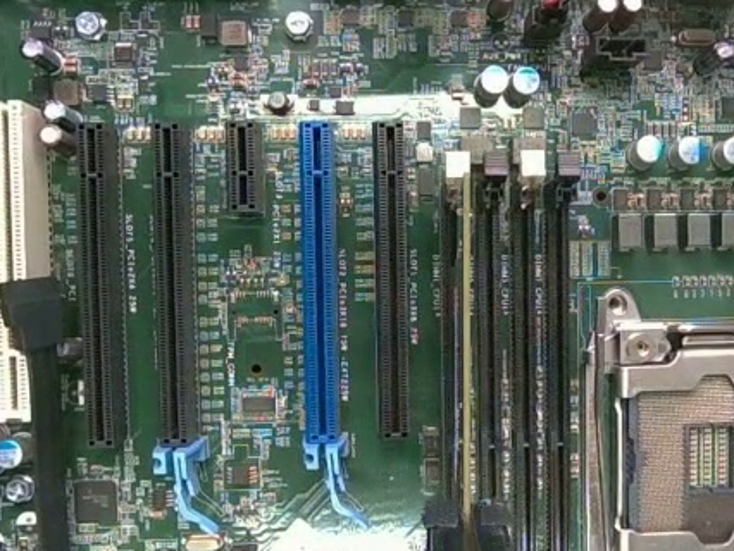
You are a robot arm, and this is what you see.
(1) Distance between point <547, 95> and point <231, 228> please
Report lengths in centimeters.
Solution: 10.0 centimeters.
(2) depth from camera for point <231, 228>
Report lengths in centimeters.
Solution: 20.1 centimeters.
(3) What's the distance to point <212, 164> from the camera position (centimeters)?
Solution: 20.2 centimeters.
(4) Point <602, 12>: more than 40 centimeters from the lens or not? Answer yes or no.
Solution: No.
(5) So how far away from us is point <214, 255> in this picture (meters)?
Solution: 0.201 meters.
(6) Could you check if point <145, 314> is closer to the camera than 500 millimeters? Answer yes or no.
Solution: Yes.
